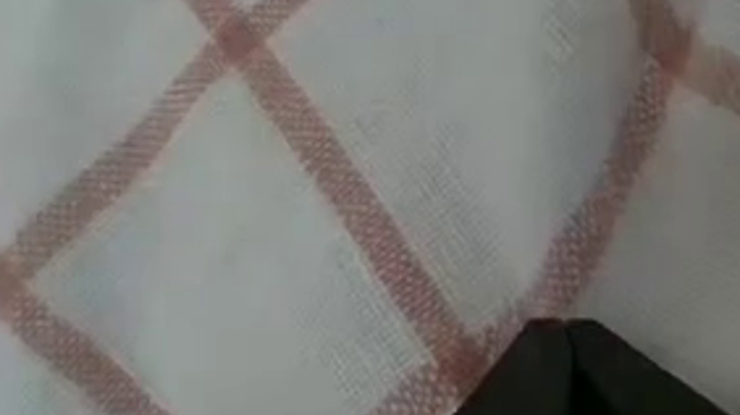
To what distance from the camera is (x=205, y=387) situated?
132mm

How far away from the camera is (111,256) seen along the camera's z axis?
0.14m

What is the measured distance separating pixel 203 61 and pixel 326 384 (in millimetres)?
54

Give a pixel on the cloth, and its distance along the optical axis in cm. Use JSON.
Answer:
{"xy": [565, 277], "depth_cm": 10.7}

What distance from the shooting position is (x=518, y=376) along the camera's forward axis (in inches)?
3.30

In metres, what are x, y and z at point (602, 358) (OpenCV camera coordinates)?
(0.025, 0.016, 0.088)

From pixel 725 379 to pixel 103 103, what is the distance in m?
0.11

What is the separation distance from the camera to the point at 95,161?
145 mm

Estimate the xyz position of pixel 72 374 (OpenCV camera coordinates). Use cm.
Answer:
(-4.7, 2.7, 14.5)

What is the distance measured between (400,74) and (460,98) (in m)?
0.01

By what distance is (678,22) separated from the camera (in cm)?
10.3

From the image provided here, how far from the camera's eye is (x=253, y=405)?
0.13 metres

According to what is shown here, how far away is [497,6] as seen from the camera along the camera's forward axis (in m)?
0.11

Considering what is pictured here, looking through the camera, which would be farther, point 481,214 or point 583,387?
point 481,214

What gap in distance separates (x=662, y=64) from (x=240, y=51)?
0.07m

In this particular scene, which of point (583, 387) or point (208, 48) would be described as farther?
point (208, 48)

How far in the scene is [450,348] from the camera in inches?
4.51

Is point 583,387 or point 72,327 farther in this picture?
point 72,327
